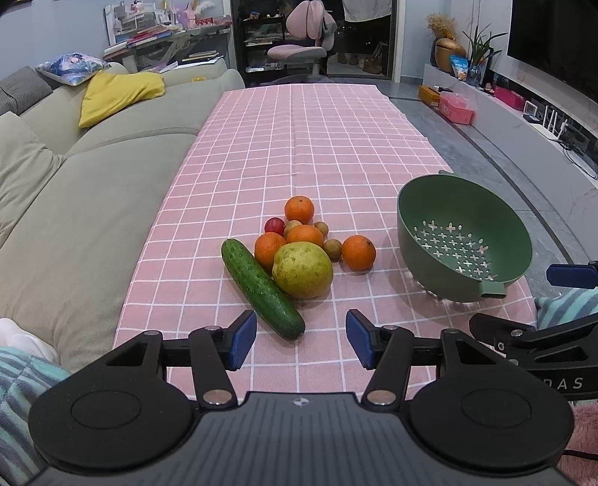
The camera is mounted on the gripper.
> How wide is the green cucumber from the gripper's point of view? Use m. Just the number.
0.034
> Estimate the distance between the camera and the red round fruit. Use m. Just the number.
0.383
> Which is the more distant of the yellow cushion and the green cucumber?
yellow cushion
